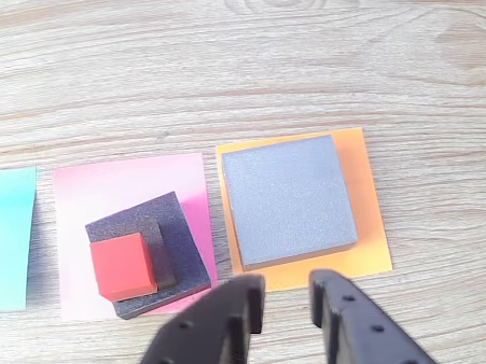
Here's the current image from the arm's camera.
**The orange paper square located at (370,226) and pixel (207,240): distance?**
about 148 millimeters

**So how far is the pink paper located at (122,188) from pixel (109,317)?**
about 111 millimeters

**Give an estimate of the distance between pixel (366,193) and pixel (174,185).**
about 180 millimeters

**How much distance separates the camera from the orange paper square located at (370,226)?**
about 337 millimeters

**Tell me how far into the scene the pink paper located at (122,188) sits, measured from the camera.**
about 351 millimeters

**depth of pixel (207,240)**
about 337 millimeters

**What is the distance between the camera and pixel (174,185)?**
about 350 millimeters

